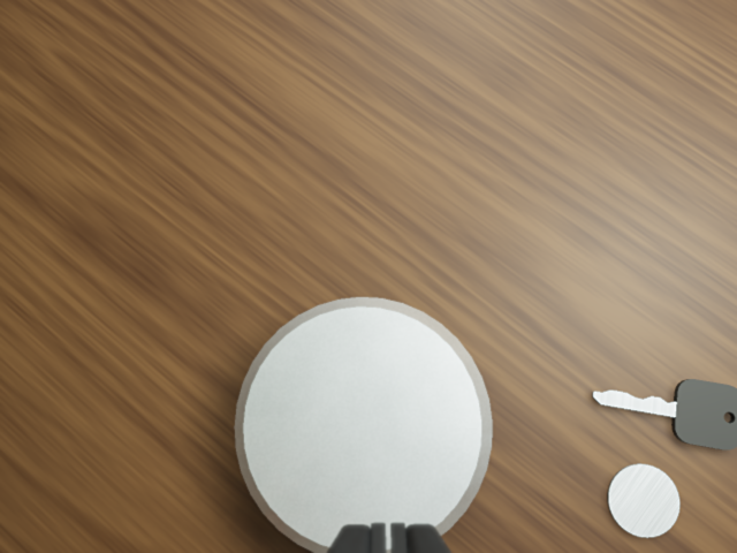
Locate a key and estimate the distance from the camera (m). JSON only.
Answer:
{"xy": [689, 411], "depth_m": 0.228}

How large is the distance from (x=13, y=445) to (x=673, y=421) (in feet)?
0.82

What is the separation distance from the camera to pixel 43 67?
0.27m

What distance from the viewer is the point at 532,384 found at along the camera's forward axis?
0.24m

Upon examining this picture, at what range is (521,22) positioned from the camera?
26.5cm

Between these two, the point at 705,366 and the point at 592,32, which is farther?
the point at 592,32

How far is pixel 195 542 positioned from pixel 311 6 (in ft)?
0.73

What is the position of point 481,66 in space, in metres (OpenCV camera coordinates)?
(0.048, -0.088, 0.262)

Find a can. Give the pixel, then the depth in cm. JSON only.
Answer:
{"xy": [362, 422], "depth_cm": 20.2}

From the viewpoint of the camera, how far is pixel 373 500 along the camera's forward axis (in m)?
0.20

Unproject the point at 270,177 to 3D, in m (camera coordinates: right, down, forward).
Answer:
(-0.041, -0.041, 0.258)

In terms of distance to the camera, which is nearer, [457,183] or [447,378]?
[447,378]

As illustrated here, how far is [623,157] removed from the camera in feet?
0.82

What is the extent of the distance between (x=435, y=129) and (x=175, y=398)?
0.15 m

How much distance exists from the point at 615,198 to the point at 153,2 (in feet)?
0.70

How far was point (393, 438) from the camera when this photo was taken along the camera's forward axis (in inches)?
7.90

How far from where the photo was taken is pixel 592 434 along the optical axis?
231 mm

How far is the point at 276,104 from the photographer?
264 millimetres

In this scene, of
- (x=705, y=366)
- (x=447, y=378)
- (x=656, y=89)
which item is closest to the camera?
(x=447, y=378)

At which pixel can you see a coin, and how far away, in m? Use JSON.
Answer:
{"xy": [643, 500], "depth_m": 0.224}
